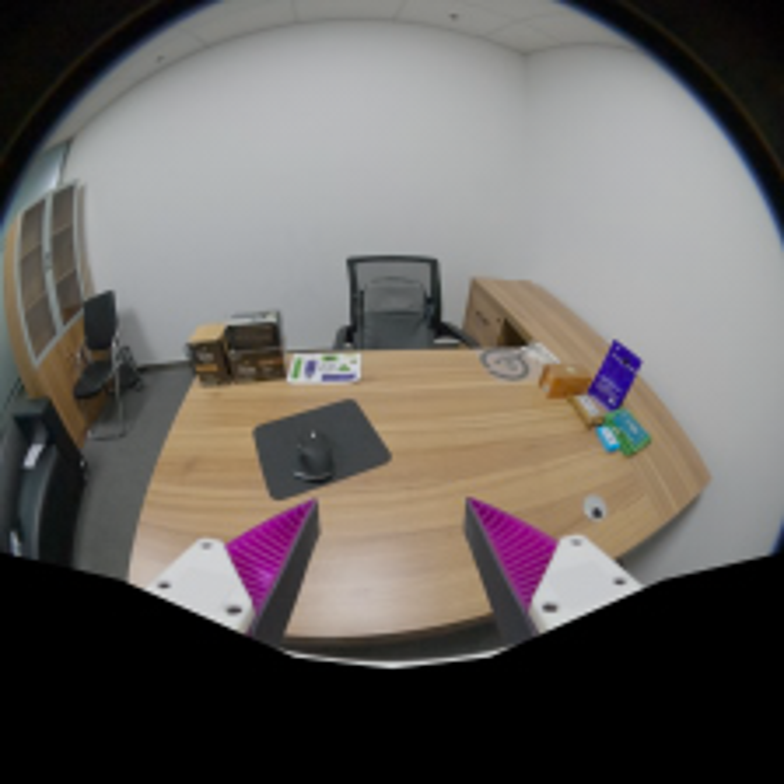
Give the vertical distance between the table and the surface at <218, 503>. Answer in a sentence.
It's 0.0 inches up.
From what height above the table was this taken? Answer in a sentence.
It's 19.5 inches up.
